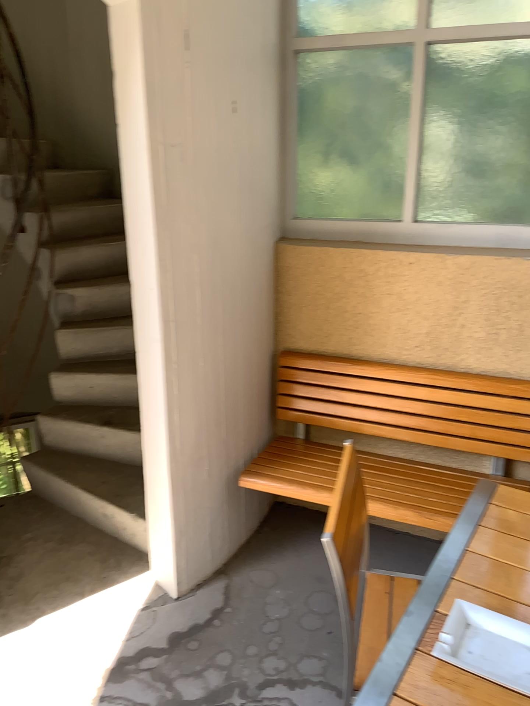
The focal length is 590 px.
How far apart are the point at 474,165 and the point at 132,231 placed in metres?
1.33

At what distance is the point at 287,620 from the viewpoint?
2102 millimetres

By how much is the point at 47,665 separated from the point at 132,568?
1.64ft

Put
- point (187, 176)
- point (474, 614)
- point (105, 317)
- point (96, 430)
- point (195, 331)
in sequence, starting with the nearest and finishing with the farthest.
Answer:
point (474, 614)
point (187, 176)
point (195, 331)
point (96, 430)
point (105, 317)

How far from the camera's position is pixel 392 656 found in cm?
109

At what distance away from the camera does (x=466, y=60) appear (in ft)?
7.11

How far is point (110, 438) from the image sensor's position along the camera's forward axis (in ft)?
9.16

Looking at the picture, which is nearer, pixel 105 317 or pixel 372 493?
pixel 372 493

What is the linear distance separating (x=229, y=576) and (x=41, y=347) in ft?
9.06

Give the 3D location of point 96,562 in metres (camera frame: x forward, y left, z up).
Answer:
(2.41, 0.69, -0.89)

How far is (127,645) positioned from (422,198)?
1985mm

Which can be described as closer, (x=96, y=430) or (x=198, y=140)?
(x=198, y=140)

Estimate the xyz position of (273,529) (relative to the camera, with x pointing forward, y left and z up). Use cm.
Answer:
(260, -4, -82)

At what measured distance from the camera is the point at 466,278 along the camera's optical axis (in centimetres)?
221

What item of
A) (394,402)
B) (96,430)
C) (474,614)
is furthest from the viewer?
(96,430)

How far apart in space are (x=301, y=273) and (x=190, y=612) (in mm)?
1374

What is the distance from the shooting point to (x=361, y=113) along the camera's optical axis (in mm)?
2346

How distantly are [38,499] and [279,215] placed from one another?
5.93ft

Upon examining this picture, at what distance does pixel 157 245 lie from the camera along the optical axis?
1837 mm

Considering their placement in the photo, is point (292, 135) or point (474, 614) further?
point (292, 135)

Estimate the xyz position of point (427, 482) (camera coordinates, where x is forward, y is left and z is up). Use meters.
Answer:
(2.20, -0.61, -0.52)

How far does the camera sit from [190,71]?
1.79m

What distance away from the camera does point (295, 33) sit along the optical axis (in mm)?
2297
